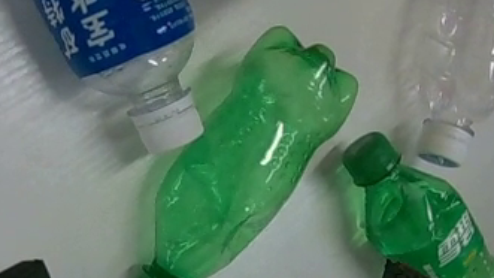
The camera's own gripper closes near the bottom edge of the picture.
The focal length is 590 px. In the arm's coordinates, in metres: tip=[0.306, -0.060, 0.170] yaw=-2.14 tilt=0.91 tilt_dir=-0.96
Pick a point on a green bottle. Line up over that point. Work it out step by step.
Green bottle: at (291, 99)
Where the gripper would land: (77, 227)
Offset right in the picture ≈ 0.095 m
Offset up in the picture ≈ 0.063 m
Picture right, in the arm's axes = (cos(yaw), sin(yaw)) = (cos(-2.14), sin(-2.14)) = (-0.539, -0.842)
Picture up, in the arm's axes = (-sin(yaw), cos(yaw)) = (0.842, -0.539)
Move = offset right × picture right + offset up × picture up = 0.095 × (-0.539, -0.842) + 0.063 × (0.842, -0.539) = (0.002, -0.114) m
Goal = tip + move = (0.306, -0.060) + (0.002, -0.114) = (0.308, -0.174) m
Length of the move = √(0.002² + (-0.114)²) = 0.114 m
Lined up already (within 0.02 m)? 0.114 ≥ 0.02, so no
